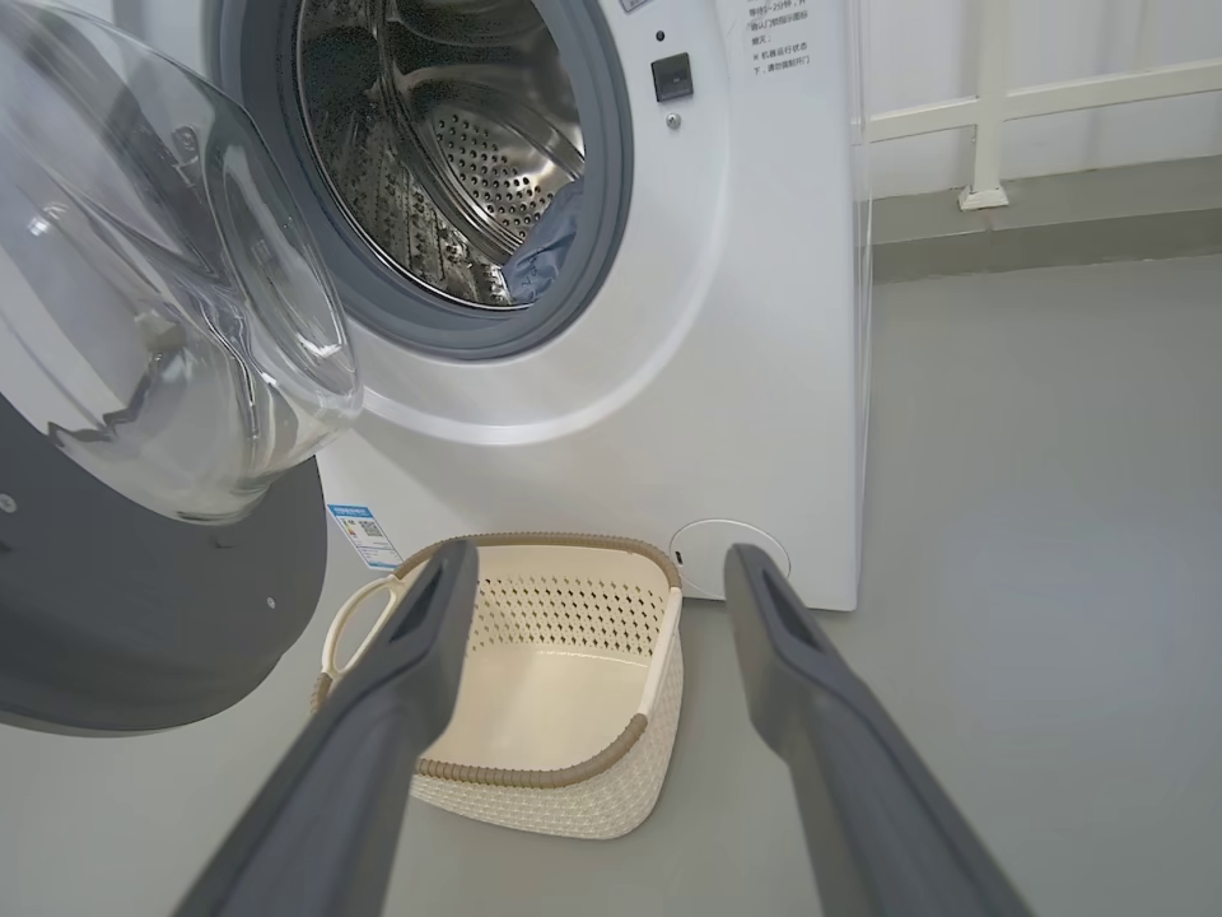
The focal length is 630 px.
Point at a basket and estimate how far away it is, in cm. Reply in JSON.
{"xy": [567, 702], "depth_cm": 56.3}
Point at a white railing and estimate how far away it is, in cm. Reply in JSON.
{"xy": [1167, 78], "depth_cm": 84.3}
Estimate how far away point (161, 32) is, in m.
0.430
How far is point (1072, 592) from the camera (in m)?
0.515
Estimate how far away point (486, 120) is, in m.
0.692
